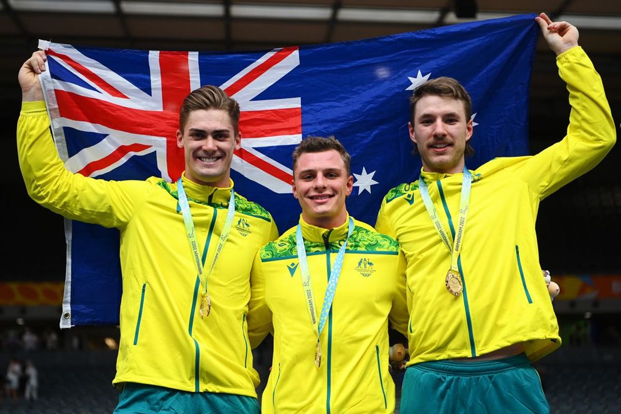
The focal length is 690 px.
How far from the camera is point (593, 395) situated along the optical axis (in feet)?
47.0

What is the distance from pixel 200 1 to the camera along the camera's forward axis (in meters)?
10.1

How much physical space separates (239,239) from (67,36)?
9321mm

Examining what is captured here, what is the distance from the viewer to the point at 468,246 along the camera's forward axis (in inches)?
125

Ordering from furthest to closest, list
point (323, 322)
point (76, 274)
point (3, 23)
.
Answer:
point (3, 23)
point (76, 274)
point (323, 322)

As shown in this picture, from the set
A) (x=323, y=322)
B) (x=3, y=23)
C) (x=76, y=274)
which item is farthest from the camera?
(x=3, y=23)

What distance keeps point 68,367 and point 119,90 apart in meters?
14.7

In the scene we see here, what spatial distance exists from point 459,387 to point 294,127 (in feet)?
6.34

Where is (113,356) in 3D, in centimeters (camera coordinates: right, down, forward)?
(-486, 368, 1709)

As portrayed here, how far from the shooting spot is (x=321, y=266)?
3.17 metres

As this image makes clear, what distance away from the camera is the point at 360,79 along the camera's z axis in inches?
169

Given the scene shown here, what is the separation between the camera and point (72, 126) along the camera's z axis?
4.02 m

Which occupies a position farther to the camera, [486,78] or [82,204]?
[486,78]

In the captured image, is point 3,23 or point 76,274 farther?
point 3,23

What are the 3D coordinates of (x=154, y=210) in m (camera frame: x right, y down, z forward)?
(-0.77, 0.02, 3.43)

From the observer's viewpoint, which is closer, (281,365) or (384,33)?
(281,365)

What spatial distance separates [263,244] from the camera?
3549 millimetres

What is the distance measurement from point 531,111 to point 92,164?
1401 cm

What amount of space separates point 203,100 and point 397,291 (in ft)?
4.42

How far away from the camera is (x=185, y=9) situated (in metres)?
10.3

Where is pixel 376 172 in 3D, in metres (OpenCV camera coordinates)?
(0.40, -0.21, 4.16)

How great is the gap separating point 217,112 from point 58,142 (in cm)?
112

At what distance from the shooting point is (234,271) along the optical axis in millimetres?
3332
